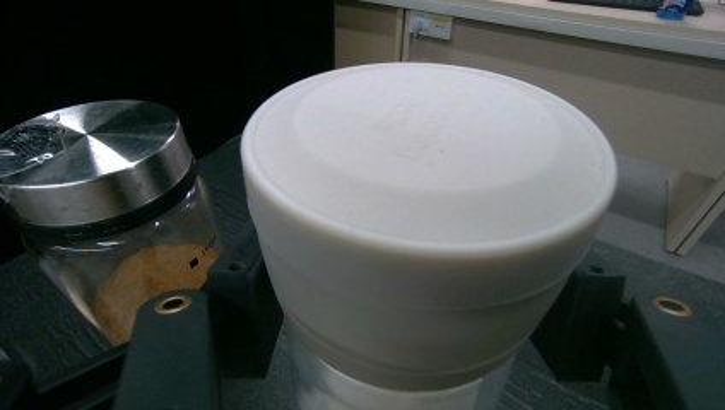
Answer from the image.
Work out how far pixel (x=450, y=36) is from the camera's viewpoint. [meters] 1.492m
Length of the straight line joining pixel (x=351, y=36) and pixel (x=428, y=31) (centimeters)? 41.2cm
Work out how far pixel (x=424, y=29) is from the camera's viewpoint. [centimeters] 154.1cm
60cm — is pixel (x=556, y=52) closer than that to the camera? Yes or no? no
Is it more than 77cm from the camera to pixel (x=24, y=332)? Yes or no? no
